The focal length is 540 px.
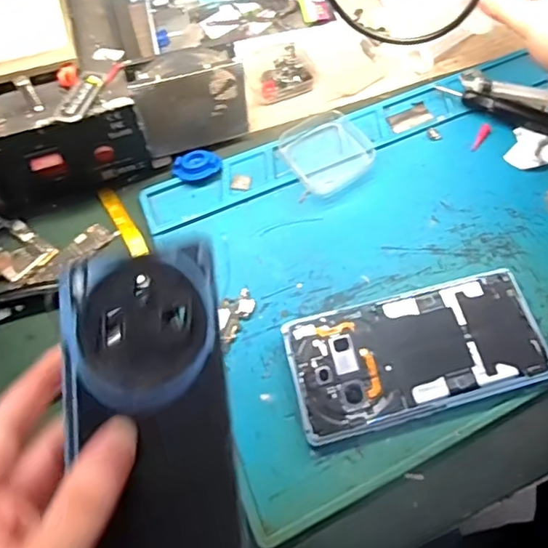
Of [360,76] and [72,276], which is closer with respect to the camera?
[72,276]

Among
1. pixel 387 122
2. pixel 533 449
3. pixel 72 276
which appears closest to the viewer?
pixel 72 276

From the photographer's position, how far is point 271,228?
1.347 ft

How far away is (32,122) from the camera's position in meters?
0.353

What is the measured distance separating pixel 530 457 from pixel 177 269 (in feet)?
0.798

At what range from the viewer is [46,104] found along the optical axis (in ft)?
1.179

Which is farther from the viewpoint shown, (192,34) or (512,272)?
(192,34)

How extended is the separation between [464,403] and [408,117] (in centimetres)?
23.1

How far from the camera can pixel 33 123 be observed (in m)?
0.353

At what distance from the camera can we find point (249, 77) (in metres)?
0.473

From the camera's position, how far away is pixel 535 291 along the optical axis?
15.02 inches

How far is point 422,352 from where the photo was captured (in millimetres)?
362

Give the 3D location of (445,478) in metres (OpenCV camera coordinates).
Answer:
(0.103, 0.114, 0.344)

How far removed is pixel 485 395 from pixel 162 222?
0.818ft

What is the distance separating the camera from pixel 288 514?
0.342 meters

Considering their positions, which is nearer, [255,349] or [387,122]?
[255,349]

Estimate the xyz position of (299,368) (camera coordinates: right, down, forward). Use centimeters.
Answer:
(1.8, 5.5, 36.5)

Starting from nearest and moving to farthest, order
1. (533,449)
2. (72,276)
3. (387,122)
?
(72,276) < (533,449) < (387,122)

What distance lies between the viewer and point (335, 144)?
43.1 cm

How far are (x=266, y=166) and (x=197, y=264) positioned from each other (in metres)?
0.192

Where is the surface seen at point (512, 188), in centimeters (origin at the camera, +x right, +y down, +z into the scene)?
(19.1, -6.9, 41.3)

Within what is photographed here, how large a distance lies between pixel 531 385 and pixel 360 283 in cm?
12.5
